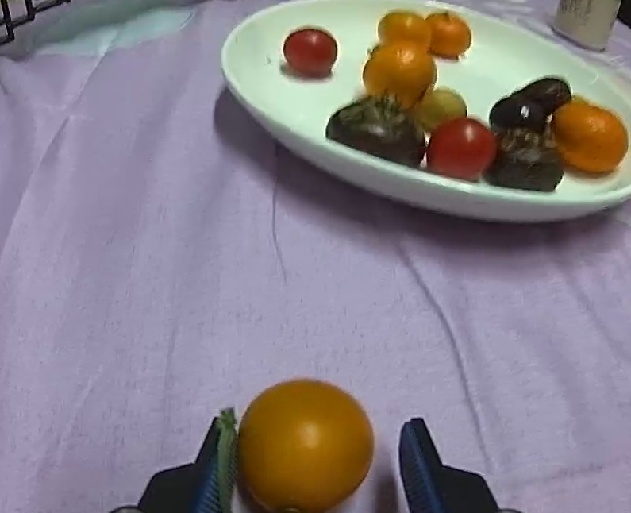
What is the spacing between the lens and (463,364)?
6.38 inches

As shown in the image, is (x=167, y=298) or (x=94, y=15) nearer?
(x=167, y=298)

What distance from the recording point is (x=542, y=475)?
134 millimetres

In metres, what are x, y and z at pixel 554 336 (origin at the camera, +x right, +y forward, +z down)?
(0.094, 0.173, 0.029)

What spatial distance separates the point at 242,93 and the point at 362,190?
0.070 metres

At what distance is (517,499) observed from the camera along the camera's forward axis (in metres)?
0.129

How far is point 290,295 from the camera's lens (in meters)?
0.179

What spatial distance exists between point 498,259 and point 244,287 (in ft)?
0.349

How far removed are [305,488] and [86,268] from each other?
13.2 cm

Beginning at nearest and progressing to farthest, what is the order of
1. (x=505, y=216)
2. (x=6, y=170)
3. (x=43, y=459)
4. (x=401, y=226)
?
(x=43, y=459) → (x=505, y=216) → (x=401, y=226) → (x=6, y=170)

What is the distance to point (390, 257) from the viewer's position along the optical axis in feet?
0.639

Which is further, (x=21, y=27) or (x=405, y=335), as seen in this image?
(x=21, y=27)

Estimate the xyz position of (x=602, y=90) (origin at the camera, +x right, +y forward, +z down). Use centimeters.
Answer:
(19.8, 28.5, -12.1)

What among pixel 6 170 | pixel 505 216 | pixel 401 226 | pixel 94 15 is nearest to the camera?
pixel 505 216

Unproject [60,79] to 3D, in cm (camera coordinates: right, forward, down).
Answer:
(-18.5, 30.8, -13.4)

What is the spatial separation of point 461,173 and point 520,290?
58mm

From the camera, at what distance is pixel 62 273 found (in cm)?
18.0

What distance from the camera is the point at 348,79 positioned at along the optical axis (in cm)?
29.2

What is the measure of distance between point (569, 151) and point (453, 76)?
0.374 ft

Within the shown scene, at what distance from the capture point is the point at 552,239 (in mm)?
211

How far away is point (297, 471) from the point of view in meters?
0.102

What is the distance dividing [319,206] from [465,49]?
20.6cm

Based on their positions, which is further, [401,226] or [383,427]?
[401,226]
